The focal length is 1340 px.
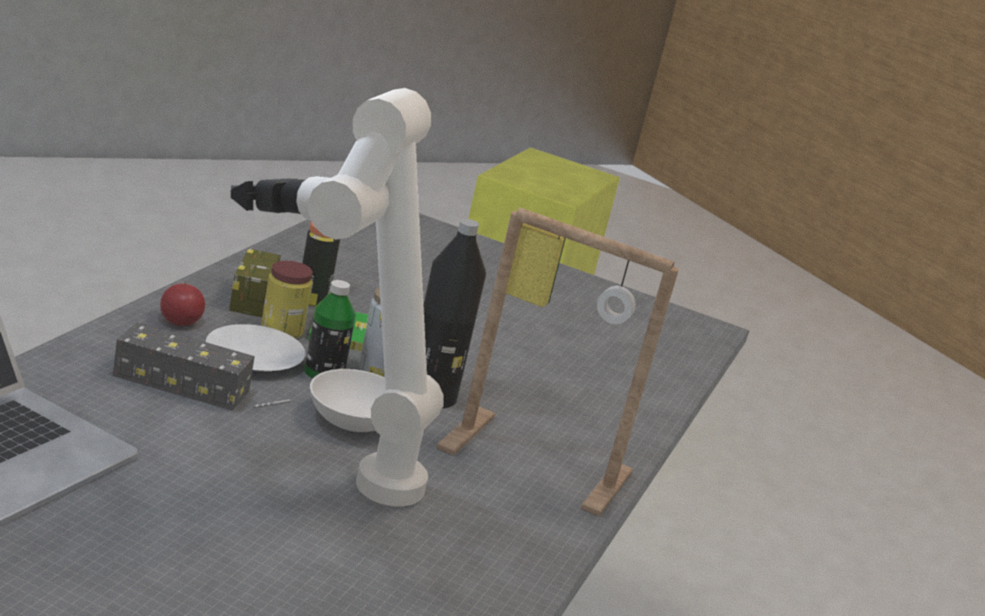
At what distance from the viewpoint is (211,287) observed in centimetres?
241.4

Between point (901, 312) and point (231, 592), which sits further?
point (901, 312)

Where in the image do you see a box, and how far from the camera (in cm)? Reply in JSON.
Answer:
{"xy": [252, 282], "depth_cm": 232.0}

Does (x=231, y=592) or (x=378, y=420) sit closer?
(x=231, y=592)

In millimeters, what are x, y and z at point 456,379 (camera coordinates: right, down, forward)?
(-58, 117, 2174)

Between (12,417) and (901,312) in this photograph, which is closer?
(12,417)

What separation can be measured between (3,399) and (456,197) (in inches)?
156.31

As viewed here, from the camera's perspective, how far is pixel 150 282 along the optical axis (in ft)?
14.32

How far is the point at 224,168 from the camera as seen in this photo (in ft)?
18.02

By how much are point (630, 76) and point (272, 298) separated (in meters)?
4.57

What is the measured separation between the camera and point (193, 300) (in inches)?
87.41

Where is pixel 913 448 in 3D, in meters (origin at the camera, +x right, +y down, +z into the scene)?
(1.407, 0.469, 4.462)

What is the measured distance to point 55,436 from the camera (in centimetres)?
183.9

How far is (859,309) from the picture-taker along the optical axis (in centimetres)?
558.8

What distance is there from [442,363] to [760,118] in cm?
425.1

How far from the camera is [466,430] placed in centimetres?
210.8

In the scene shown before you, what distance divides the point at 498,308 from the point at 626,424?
261 millimetres

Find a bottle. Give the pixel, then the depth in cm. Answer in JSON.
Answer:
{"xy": [452, 309], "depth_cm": 210.7}

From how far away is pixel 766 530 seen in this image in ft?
12.34
